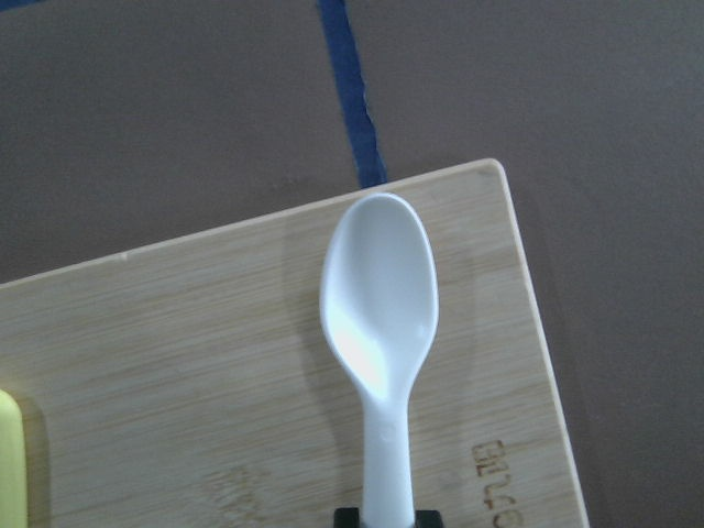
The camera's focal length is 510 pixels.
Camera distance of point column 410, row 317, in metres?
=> Roughly 0.148 m
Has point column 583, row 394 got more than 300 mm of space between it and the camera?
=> No
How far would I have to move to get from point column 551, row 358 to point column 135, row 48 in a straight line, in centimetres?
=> Roughly 17.4 cm
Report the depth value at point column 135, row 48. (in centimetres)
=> Roughly 16.9 cm
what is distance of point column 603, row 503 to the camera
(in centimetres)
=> Roughly 17.6 cm
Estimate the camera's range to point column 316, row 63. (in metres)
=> Roughly 0.171 m
